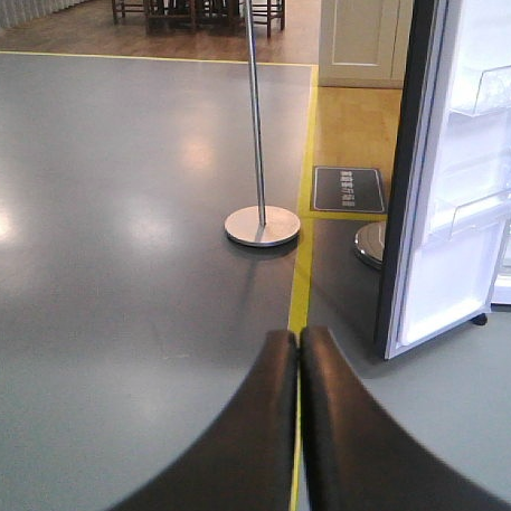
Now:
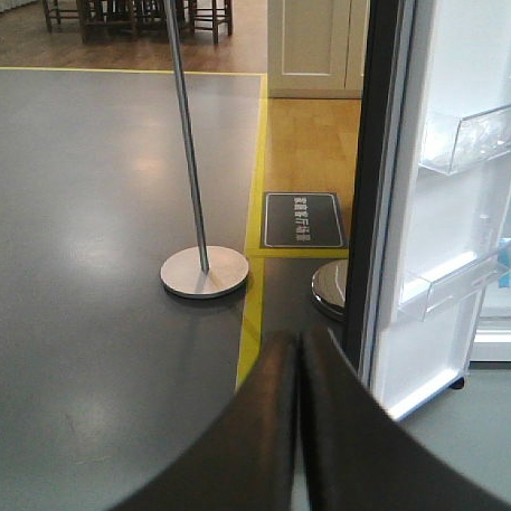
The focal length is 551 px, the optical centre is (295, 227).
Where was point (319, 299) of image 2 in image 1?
[362, 251]
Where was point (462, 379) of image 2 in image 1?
[484, 316]
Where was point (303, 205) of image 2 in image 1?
[349, 177]
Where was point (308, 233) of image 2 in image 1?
[352, 200]
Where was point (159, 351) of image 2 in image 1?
[224, 284]
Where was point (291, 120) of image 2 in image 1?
[339, 105]
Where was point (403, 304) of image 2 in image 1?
[433, 229]
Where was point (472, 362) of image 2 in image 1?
[493, 304]
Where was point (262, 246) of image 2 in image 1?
[311, 209]
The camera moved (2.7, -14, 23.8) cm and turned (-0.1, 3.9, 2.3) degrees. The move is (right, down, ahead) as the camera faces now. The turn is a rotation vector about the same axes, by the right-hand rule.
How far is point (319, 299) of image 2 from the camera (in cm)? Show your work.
Match in image 1: (362, 251)
Lens distortion: small
With the camera's turn undone = (362, 251) rotated by (0.1, -3.9, -2.3) degrees = (325, 248)
Disparity in y = 248 - 299 = -51 px
Pixels from centre = 248 - 227 = 21 px
Depth = (focal length * move down - pixels from centre * move ahead) / disparity = (551 * (-14) - 21 * 23.8) / (-51) = (-7714 - 499.8) / (-51) = -8213.8 / (-51) = 161.1 cm
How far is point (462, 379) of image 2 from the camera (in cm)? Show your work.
Match in image 1: (484, 316)
Lens distortion: small
With the camera's turn undone = (484, 316) rotated by (0.1, -3.9, -2.3) degrees = (446, 306)
Disparity in y = 306 - 379 = -73 px
Pixels from centre = 306 - 227 = 79 px
Depth = (focal length * move down - pixels from centre * move ahead) / disparity = (551 * (-14) - 79 * 23.8) / (-73) = (-7714 - 1880.2) / (-73) = -9594.2 / (-73) = 131.4 cm
